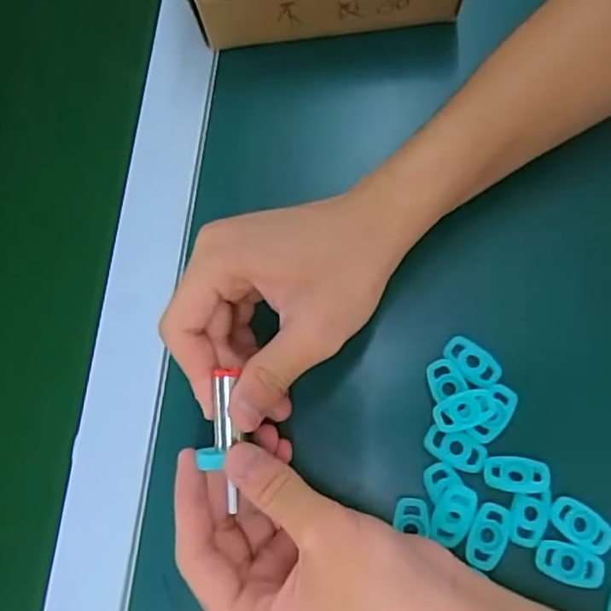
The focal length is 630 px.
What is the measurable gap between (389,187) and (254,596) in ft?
0.625

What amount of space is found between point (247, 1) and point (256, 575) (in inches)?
11.81

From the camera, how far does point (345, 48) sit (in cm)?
40.6

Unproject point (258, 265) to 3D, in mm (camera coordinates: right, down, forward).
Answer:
(-20, -17, 274)

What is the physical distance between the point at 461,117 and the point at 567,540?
8.52 inches

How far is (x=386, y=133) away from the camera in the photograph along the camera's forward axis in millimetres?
467

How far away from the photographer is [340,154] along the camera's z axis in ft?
1.567

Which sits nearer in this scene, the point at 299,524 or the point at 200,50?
the point at 299,524

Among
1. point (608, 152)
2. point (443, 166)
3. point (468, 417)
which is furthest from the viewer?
point (608, 152)

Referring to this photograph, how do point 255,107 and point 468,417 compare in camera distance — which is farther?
point 255,107

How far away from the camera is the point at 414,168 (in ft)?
0.971

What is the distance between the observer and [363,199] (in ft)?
0.962

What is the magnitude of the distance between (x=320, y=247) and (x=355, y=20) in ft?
0.598

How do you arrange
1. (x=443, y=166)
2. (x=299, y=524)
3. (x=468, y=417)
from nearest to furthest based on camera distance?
(x=299, y=524)
(x=443, y=166)
(x=468, y=417)

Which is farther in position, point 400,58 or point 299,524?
point 400,58

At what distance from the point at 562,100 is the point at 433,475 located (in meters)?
0.203

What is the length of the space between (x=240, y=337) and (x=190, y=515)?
0.094 metres

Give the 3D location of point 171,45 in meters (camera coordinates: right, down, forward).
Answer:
(-0.083, -0.161, 0.389)

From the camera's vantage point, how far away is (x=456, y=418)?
0.329m

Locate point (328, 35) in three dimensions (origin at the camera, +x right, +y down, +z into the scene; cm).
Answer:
(1.4, -17.0, 39.6)

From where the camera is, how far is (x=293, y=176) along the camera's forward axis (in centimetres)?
48.8

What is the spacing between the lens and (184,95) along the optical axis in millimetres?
409

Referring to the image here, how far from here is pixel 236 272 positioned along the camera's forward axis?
0.274m
